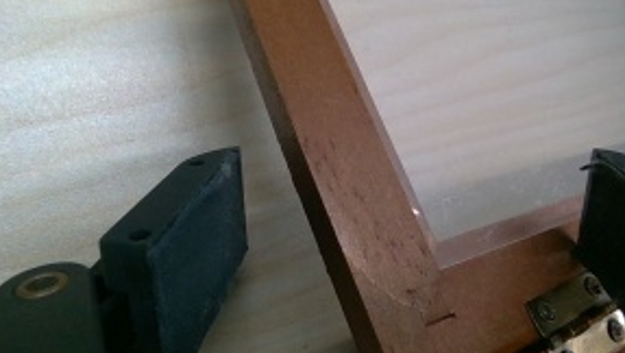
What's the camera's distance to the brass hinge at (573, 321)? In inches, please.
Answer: 3 inches
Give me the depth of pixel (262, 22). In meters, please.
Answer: 0.09 meters
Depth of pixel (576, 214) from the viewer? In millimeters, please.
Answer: 89 millimeters
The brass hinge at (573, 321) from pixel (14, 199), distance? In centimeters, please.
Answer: 11 centimeters
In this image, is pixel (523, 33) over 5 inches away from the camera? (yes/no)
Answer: yes
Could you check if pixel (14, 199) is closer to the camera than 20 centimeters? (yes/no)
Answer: yes
